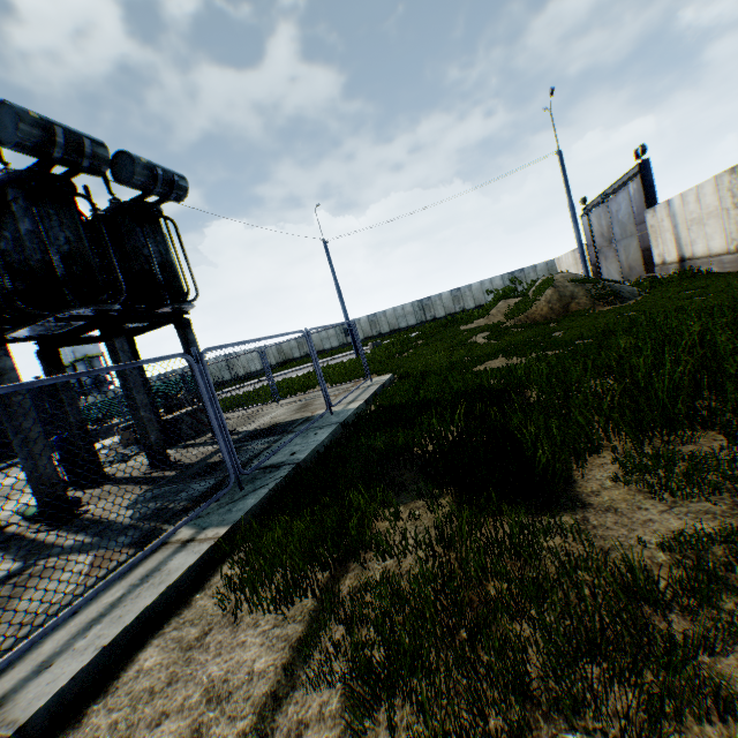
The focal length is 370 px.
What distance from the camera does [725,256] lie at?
14219mm

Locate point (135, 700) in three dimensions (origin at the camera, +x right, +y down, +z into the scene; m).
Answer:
(-1.58, 2.24, 2.50)

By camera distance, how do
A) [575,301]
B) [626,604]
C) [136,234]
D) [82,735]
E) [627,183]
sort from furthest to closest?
1. [627,183]
2. [575,301]
3. [136,234]
4. [82,735]
5. [626,604]

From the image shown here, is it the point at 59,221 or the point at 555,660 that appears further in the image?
the point at 59,221

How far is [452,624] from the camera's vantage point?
2193 mm

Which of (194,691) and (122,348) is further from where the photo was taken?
(122,348)

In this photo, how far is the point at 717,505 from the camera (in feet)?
8.82

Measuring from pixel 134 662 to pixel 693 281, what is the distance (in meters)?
18.5

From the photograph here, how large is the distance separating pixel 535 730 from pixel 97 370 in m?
4.56

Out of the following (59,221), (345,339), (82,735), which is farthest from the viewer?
(345,339)

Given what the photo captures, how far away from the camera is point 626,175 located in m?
21.4

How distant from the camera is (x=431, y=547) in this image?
116 inches

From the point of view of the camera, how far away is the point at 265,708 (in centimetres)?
217

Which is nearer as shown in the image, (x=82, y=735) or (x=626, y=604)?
(x=626, y=604)

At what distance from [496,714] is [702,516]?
2.08 meters

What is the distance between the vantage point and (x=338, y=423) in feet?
26.1

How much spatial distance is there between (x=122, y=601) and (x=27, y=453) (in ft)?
15.0

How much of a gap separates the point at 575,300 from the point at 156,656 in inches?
673

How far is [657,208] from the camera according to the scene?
18.1 metres

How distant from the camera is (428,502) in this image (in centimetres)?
396

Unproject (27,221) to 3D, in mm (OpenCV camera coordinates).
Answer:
(-6851, -2946, 7395)

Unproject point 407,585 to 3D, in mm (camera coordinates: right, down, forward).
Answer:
(296, 1658, 2830)

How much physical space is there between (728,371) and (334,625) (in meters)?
4.96
